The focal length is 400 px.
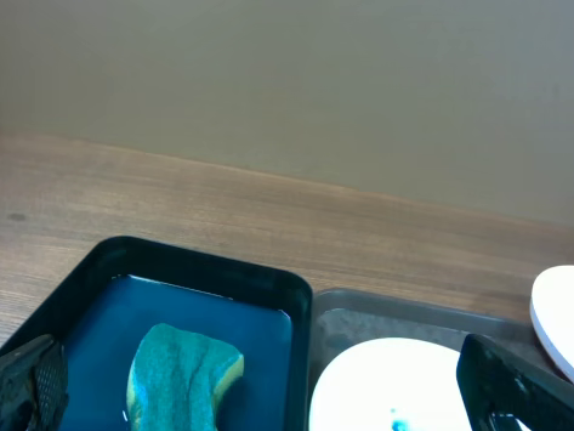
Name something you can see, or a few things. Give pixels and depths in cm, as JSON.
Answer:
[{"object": "sponge", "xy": [183, 376], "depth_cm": 23.9}]

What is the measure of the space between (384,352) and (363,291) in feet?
0.27

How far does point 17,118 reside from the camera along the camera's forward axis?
560 millimetres

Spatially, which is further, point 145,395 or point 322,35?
point 322,35

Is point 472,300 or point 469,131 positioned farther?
point 469,131

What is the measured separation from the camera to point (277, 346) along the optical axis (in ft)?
1.04

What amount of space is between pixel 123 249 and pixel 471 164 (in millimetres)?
510

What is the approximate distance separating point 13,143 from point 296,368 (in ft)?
1.67

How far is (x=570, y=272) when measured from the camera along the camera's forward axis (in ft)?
1.36

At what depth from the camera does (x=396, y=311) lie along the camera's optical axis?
374 mm

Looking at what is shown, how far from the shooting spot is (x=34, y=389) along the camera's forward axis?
0.266ft

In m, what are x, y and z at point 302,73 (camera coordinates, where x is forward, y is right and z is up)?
(0.536, 0.020, 0.192)

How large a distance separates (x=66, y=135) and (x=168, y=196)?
223mm

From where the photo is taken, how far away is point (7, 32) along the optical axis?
1.644 ft

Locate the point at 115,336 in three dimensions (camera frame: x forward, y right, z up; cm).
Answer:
(29.1, -13.0, -9.2)

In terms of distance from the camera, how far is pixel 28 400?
79mm

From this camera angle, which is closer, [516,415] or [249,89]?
[516,415]

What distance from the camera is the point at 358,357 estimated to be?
295 millimetres
